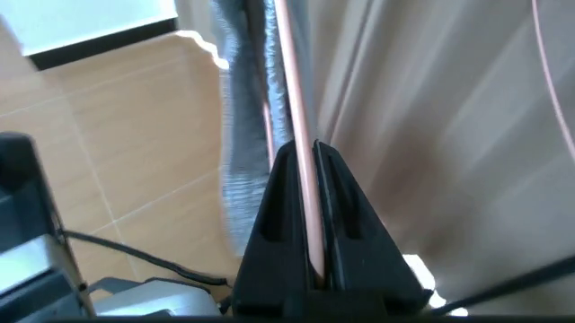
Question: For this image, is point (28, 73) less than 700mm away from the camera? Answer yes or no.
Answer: no

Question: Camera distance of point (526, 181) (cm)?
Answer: 58.7

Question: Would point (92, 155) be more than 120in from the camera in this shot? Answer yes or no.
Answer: no

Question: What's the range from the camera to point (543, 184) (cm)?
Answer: 56.5

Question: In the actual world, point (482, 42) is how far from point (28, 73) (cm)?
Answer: 198.1

